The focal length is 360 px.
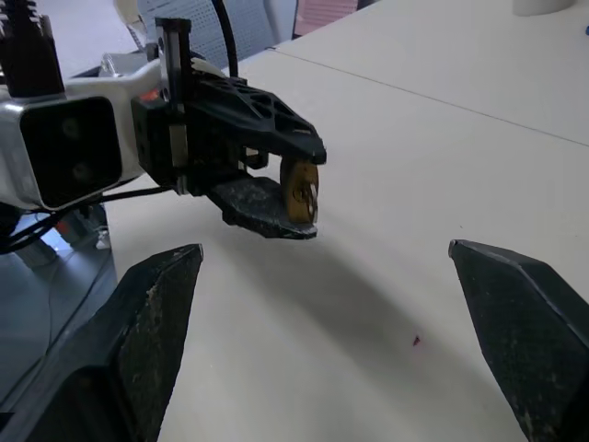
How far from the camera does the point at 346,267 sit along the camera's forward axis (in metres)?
0.253

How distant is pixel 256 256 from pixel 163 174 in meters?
0.140

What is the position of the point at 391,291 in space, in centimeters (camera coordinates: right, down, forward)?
(6.4, 4.5, 22.9)

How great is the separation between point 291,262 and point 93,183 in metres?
0.155

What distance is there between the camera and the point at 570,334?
0.059 m

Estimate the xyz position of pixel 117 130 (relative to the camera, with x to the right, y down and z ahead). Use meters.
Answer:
(-0.072, -0.038, 0.151)

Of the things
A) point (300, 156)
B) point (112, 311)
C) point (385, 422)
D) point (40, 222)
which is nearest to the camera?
point (112, 311)

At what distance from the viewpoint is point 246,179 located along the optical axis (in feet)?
0.524

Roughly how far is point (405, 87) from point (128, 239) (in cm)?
35.3

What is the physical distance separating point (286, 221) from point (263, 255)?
6.31 inches

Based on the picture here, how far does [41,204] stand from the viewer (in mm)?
131

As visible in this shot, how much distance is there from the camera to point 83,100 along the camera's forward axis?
5.40 inches

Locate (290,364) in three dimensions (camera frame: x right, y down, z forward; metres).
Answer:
(0.000, 0.083, 0.210)

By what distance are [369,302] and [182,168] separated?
0.139m

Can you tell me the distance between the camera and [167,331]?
0.075 meters

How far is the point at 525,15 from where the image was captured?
0.488 m

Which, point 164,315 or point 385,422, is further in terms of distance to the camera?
point 385,422

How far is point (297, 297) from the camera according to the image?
245 mm

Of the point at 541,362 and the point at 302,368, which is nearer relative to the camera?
the point at 541,362

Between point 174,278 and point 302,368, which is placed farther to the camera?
point 302,368

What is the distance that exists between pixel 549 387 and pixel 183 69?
0.466 ft

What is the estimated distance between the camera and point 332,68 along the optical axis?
54.4 cm

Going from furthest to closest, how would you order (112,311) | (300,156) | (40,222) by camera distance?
(40,222) > (300,156) > (112,311)
